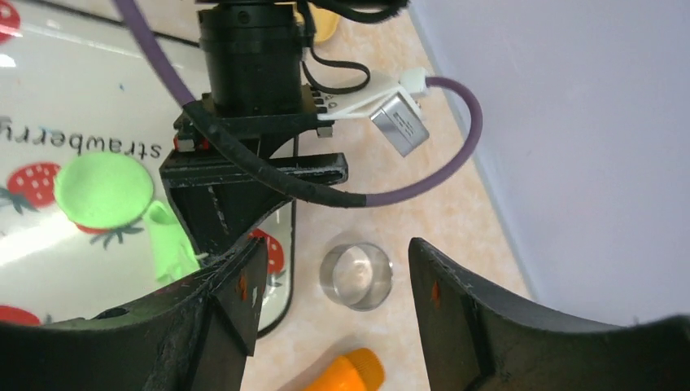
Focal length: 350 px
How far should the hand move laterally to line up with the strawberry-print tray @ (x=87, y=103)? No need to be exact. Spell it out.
two hundred six millimetres to the left
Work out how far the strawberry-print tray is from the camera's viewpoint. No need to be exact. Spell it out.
two hundred eighty-three millimetres
